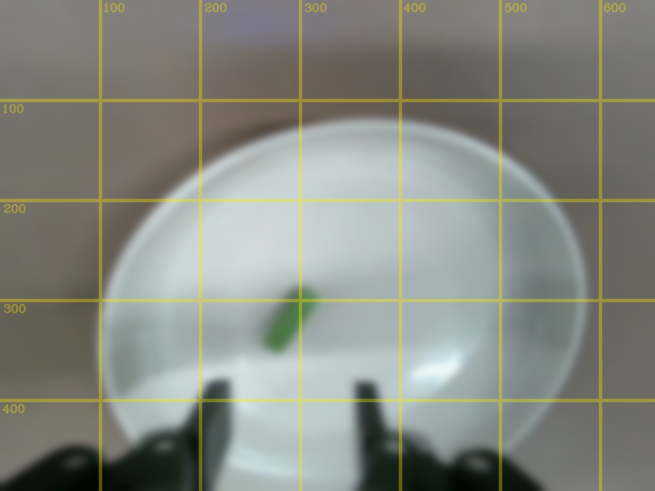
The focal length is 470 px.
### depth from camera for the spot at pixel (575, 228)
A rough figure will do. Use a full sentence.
The range from the camera to the spot at pixel (575, 228) is 8 inches.

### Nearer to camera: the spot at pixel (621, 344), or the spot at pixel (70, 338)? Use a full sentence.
Of the spot at pixel (621, 344) and the spot at pixel (70, 338), the lower depth value goes to the spot at pixel (70, 338).

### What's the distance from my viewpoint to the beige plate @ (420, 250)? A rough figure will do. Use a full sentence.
The camera sees the beige plate @ (420, 250) at a depth of 8 inches.

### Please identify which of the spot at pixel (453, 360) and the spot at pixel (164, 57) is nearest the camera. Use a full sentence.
Between the spot at pixel (164, 57) and the spot at pixel (453, 360), the nearer to the camera turns out to be the spot at pixel (164, 57).

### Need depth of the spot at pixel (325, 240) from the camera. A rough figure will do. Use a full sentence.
The camera sees the spot at pixel (325, 240) at a depth of 8 inches.

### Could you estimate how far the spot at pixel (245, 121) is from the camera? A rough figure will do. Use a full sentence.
Along the camera's viewing axis, the spot at pixel (245, 121) is 7 inches out.

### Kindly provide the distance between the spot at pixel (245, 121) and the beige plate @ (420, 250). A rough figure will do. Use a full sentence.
Going straight from the spot at pixel (245, 121) to the beige plate @ (420, 250) covers 3 inches.

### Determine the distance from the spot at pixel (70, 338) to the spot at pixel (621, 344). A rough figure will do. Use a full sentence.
distance from the spot at pixel (70, 338) to the spot at pixel (621, 344) is roughly 11 inches

